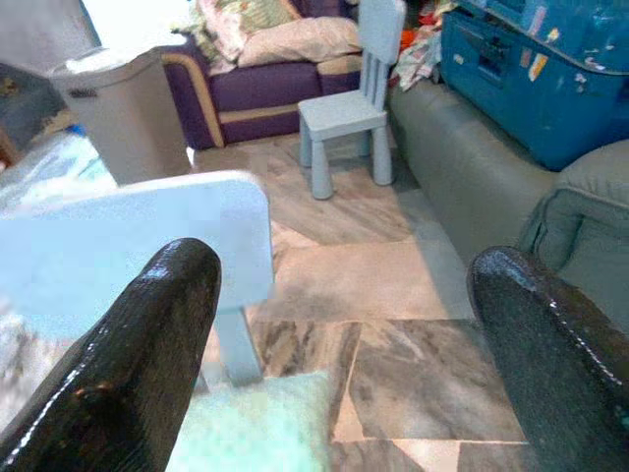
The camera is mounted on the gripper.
The camera's distance to the spot at (x=271, y=431) comes out to 0.46 metres.
The distance between the lens and the spot at (x=47, y=264) is 0.45 metres.
Along the camera's viewing axis, the spot at (x=393, y=88) is 1.22 metres out.
From the lens, the spot at (x=197, y=42) is about 1.59 metres away.
The distance from the camera to the spot at (x=445, y=295) is 1.02 metres.
The spot at (x=443, y=425) sits 0.80 metres from the camera.
Relative to the camera, the spot at (x=285, y=338) sits at a depth of 0.98 metres.
